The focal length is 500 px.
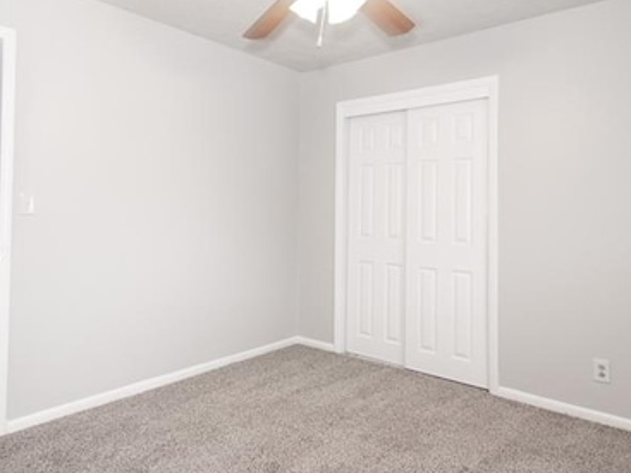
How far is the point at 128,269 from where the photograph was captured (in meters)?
3.08

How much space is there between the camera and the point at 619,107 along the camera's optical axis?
290 centimetres

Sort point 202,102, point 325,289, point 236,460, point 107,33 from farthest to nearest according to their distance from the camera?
point 325,289, point 202,102, point 107,33, point 236,460

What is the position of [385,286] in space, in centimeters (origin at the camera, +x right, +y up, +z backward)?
(53, -37, -399)

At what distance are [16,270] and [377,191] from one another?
8.44ft

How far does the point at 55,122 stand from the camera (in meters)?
2.63

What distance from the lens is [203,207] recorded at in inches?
140

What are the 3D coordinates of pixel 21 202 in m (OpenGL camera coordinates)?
(-1.56, 0.18, -2.53)

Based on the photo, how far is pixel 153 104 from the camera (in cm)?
314

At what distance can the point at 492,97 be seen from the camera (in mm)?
3324

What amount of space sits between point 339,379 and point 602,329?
1.61m

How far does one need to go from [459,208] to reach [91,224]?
2.40 meters

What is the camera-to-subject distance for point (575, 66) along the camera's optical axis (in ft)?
9.93

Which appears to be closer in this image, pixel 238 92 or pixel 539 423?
pixel 539 423

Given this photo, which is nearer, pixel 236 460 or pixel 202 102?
pixel 236 460

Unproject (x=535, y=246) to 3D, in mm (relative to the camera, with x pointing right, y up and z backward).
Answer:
(1334, -49, -3231)

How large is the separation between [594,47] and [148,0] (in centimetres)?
260

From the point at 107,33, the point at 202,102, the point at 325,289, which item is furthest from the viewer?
the point at 325,289

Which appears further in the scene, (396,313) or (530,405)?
(396,313)

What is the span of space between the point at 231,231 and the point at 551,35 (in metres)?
2.49

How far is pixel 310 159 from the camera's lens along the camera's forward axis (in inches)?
170

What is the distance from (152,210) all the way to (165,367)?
1049 millimetres

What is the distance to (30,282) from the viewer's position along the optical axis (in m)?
2.59
